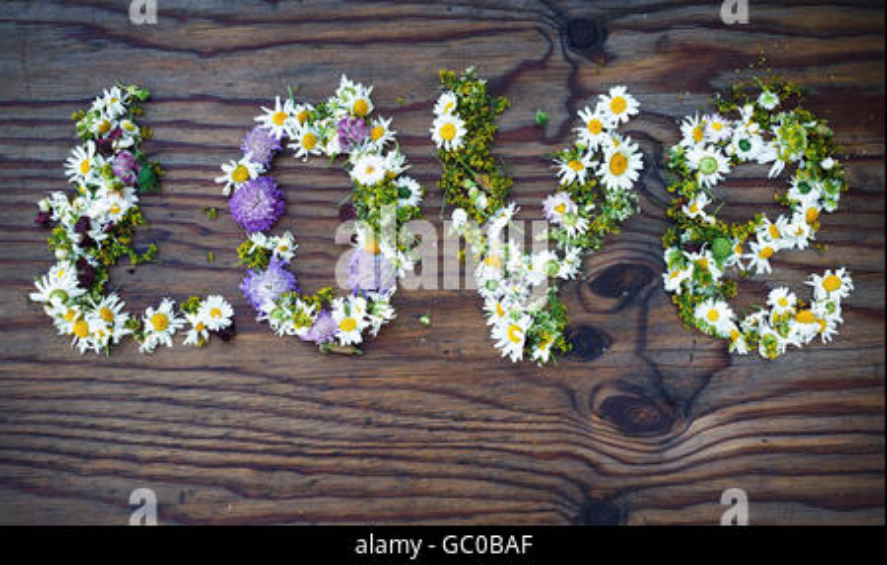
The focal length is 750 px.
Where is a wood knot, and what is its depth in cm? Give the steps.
Location: (635, 414)
Opposite edges: (602, 406), (673, 424)
Apparent size = sqrt((673 - 602)^2 + (424 - 406)^2) = 73 px
Actual size ≈ 4.0 cm
Distance = focal length * actual size / apparent size = 750 * 4.0 / 73 = 41.1 cm
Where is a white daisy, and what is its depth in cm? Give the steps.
Location: (58, 286)
Opposite edges: (32, 300), (75, 274)
Apparent size = sqrt((75 - 32)^2 + (300 - 274)^2) = 50 px
Actual size ≈ 2.7 cm
Distance = focal length * actual size / apparent size = 750 * 2.7 / 50 = 40.5 cm
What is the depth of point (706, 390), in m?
0.406
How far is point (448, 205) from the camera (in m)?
0.407
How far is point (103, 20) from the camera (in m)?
0.414
